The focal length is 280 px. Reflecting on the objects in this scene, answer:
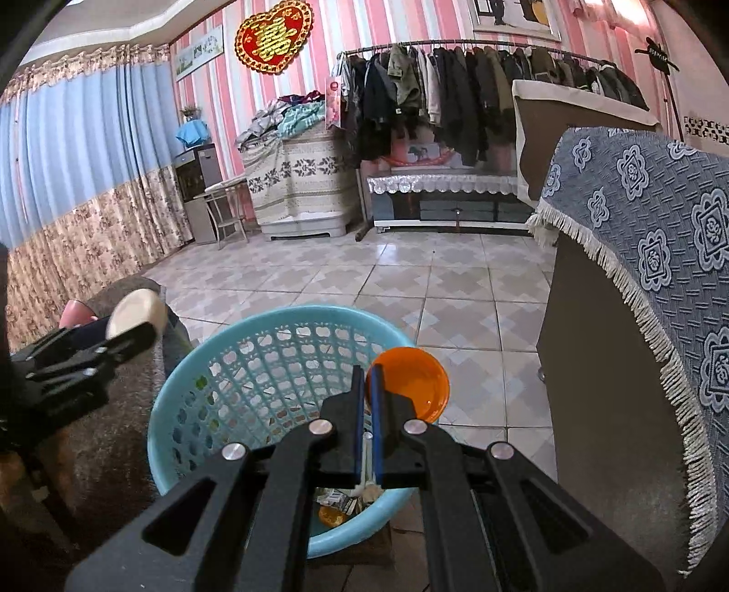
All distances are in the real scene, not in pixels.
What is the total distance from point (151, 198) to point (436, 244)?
107.19 inches

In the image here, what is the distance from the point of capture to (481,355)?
0.856 metres

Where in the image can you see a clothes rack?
[455, 41]

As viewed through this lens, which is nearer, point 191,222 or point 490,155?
point 490,155

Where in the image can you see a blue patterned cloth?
[647,219]

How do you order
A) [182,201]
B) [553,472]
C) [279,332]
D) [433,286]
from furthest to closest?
[182,201] → [433,286] → [553,472] → [279,332]

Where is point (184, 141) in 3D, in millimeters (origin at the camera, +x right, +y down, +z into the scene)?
(-1812, -1581, 2047)

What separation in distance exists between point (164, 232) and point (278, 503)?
319.0 centimetres

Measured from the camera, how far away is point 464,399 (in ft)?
2.379

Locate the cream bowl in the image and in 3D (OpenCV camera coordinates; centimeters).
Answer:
(135, 314), at (-17.2, 1.2, 15.7)

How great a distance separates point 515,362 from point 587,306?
0.434m

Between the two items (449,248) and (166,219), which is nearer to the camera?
(449,248)

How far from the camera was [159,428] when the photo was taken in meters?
0.173

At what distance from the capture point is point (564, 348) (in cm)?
53.6

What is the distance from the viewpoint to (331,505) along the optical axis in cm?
28.1

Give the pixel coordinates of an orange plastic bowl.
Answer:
[413,385]

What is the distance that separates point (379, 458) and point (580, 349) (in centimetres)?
58.3

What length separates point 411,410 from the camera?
0.091 meters

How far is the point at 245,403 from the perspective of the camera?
30.4 cm

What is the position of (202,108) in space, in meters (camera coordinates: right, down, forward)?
(-1.708, -1.991, 2.050)

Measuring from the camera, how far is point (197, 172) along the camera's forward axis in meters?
2.204
